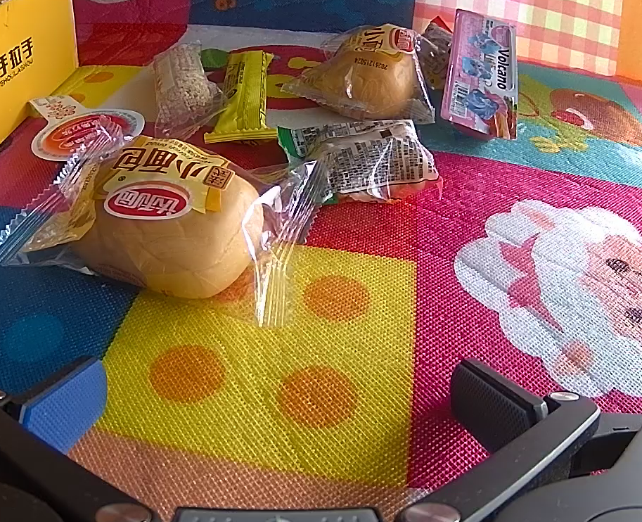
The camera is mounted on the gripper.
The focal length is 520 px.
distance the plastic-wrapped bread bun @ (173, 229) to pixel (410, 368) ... 0.09 m
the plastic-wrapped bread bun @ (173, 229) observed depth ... 0.16 m
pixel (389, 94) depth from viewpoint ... 0.27 m
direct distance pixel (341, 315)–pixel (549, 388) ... 0.07 m
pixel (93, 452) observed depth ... 0.13 m
